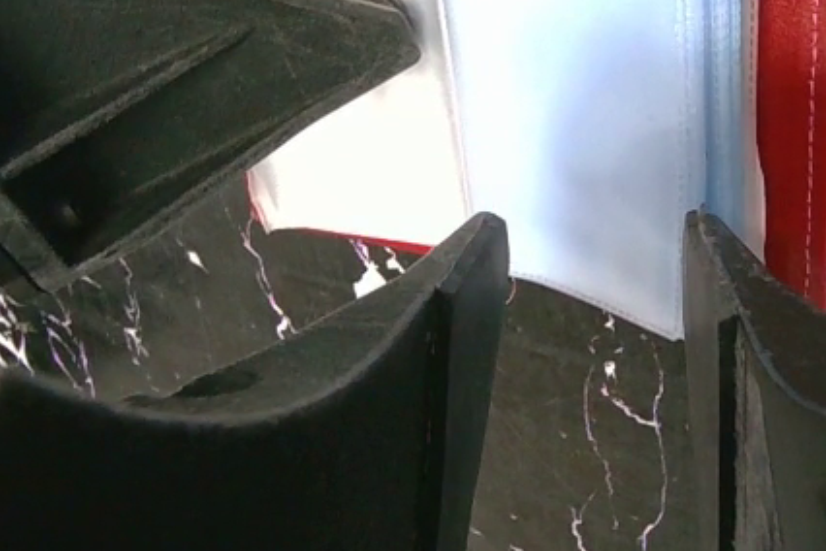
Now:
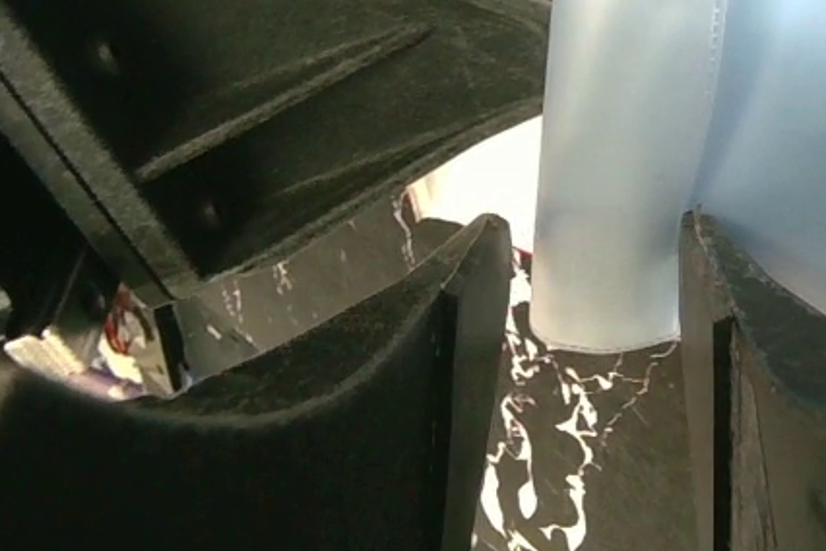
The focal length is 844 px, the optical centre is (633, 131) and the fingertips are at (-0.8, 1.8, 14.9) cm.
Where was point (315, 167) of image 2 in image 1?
[161, 166]
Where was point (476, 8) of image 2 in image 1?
[288, 7]
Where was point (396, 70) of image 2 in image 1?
[225, 68]
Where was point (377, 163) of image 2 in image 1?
[218, 154]
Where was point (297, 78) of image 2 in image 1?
[135, 81]
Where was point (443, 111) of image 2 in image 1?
[272, 101]
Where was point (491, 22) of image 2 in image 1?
[303, 18]
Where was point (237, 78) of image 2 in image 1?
[78, 89]
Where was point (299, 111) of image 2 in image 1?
[140, 112]
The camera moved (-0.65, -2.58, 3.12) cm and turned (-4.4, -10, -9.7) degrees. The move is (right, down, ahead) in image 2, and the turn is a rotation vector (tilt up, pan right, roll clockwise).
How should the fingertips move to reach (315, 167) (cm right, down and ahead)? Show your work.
In image 1: (161, 166)
Lens distortion: small
With the camera's turn undone = (161, 166) rotated by (4.4, 10, 9.7) degrees = (343, 39)
Disparity in y = 39 - 167 = -128 px
Pixels from centre = 39 - 131 = -92 px
Depth = (focal length * move down - pixels from centre * move ahead) / disparity = (844 * (-2.58) - (-92) * 3.12) / (-128) = (-2177.52 - (-287.04)) / (-128) = -1890.48 / (-128) = 14.8 cm
Right of the camera = (x - centre x) * depth / focal length = (315 - 633) * 14.8 / 844 = -5.6 cm
Down from the camera = (y - centre y) * depth / focal length = (167 - 131) * 14.8 / 844 = 0.6 cm
From the fingertips = (right, down, depth) - fingertips = (-5.6, 0.6, 14.8) - (-0.8, 1.8, 14.9) = (-4.8, -1.2, -0.1) cm
Between the fingers? maybe
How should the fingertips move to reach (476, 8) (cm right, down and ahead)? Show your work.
In image 1: (288, 7)
Lens distortion: small
With the camera's turn undone = (288, 7) rotated by (4.4, 10, 9.7) degrees = (475, -94)
Disparity in y = -94 - 8 = -102 px
Pixels from centre = -94 - 131 = -225 px
Depth = (focal length * move down - pixels from centre * move ahead) / disparity = (844 * (-2.58) - (-225) * 3.12) / (-102) = (-2177.52 - (-702)) / (-102) = -1475.52 / (-102) = 14.5 cm
Right of the camera = (x - centre x) * depth / focal length = (476 - 633) * 14.5 / 844 = -2.7 cm
Down from the camera = (y - centre y) * depth / focal length = (8 - 131) * 14.5 / 844 = -2.1 cm
From the fingertips = (right, down, depth) - fingertips = (-2.7, -2.1, 14.5) - (-0.8, 1.8, 14.9) = (-1.9, -3.9, -0.4) cm
Between the fingers? no
